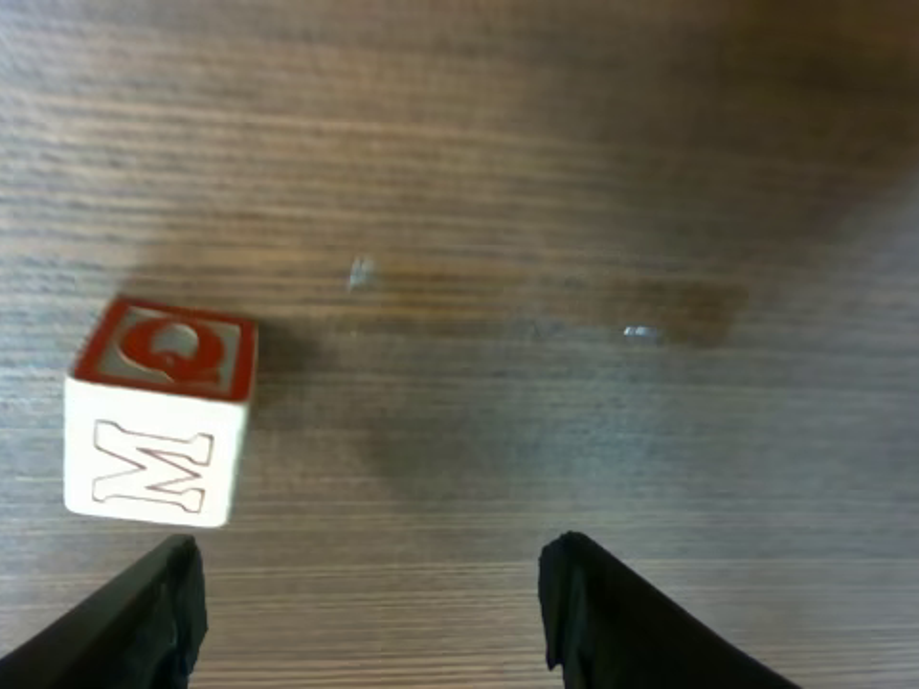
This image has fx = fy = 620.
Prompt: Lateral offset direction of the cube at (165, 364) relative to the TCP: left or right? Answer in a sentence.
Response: The side of the gripper that the cube at (165, 364) is on is the left.

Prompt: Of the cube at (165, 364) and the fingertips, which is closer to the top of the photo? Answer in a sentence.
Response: The cube at (165, 364) is nearer the top of the photo than the fingertips.

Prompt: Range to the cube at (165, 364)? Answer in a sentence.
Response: From where the picture was taken, the cube at (165, 364) is about 10.9 centimeters away.

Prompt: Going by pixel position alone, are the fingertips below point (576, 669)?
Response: No.

